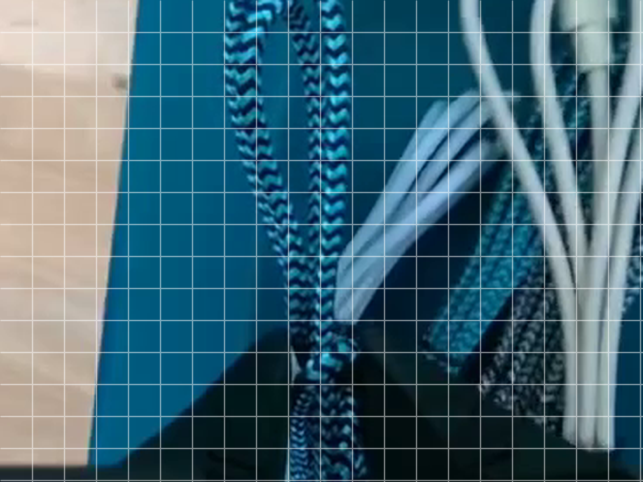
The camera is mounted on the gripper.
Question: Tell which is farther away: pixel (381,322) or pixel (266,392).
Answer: pixel (381,322)

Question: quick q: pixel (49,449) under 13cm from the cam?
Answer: No

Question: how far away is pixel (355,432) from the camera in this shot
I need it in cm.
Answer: 9.9

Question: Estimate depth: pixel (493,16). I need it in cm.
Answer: 13.7

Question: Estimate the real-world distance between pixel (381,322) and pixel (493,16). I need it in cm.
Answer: 7.7

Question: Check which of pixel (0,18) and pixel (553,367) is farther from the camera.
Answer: pixel (0,18)

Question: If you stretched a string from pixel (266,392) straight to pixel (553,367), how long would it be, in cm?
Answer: 6.9

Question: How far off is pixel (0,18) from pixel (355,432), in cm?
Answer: 15.7

